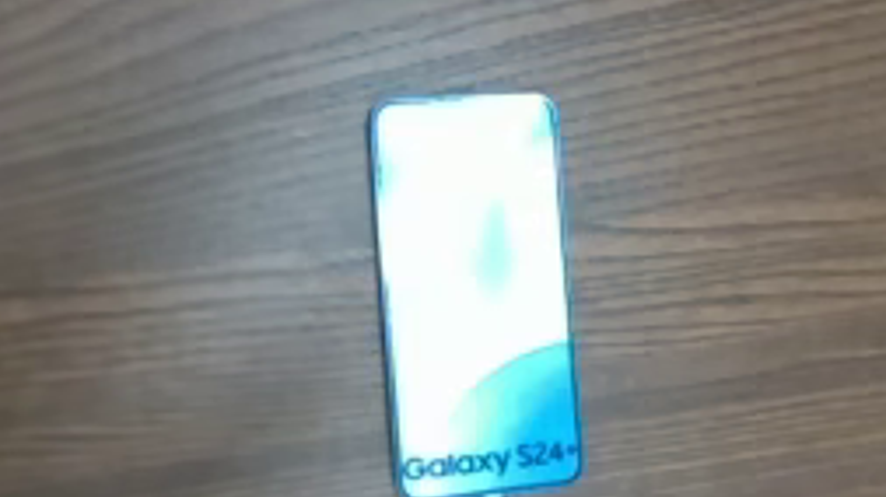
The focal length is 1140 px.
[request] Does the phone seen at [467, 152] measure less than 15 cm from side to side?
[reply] yes
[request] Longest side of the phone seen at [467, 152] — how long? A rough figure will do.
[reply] That's around 16 cm.
